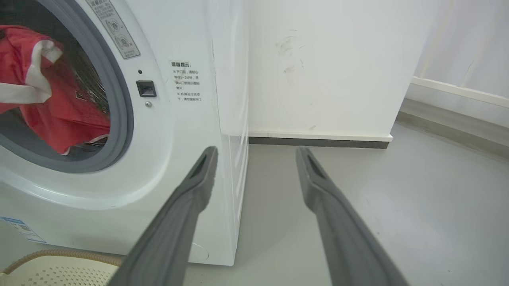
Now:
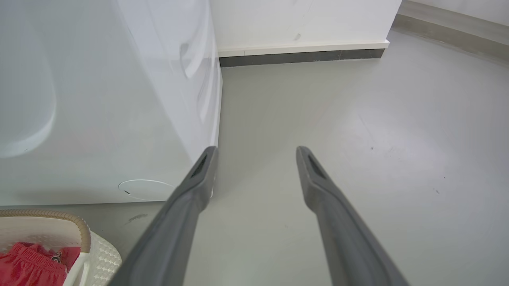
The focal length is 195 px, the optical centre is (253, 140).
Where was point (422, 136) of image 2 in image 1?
[426, 225]
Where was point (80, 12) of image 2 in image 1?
[198, 142]
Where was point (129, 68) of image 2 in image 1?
hidden
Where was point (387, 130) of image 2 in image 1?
[393, 217]
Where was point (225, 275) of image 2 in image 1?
out of view
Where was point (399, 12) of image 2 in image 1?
[401, 110]
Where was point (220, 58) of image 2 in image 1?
[249, 137]
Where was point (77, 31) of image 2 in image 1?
[192, 150]
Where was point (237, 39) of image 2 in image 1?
[264, 124]
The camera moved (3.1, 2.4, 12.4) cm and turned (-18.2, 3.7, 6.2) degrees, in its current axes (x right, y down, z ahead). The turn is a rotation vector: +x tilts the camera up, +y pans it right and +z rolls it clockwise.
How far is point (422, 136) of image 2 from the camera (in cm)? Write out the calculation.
In image 1: (426, 225)
Lens distortion: too large to triangulate
Depth by eye ≈ 55.9 cm
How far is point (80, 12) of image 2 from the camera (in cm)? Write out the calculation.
In image 1: (198, 142)
Lens distortion: too large to triangulate
Depth by eye ≈ 14.2 cm
